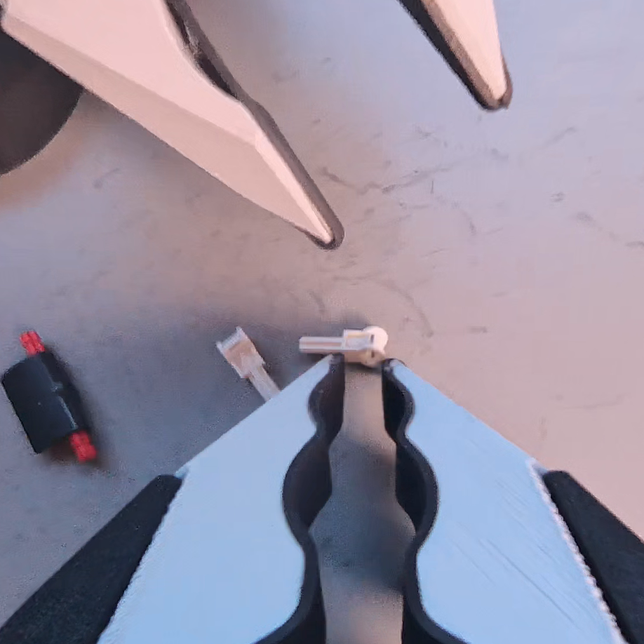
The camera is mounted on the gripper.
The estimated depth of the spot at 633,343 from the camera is 15.2 centimetres.
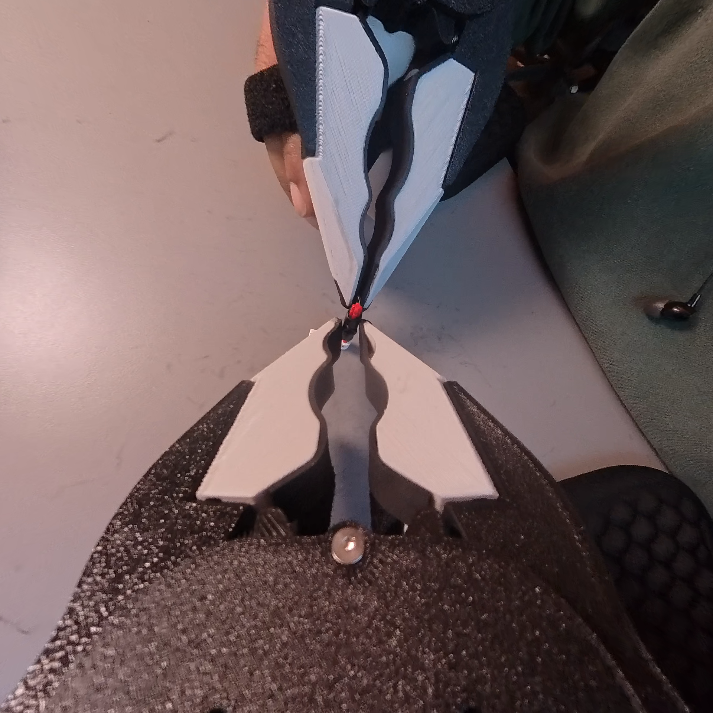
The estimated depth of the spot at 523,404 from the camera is 19.5 centimetres.
